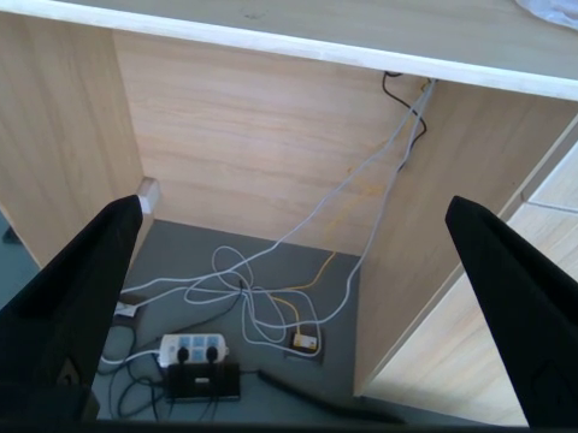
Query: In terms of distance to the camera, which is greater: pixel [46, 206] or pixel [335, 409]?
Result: Pixel [335, 409]
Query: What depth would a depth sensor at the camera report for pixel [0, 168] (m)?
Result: Roughly 0.620 m
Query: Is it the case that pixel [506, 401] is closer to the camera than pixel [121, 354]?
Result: Yes
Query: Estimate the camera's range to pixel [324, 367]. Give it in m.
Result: Roughly 1.138 m
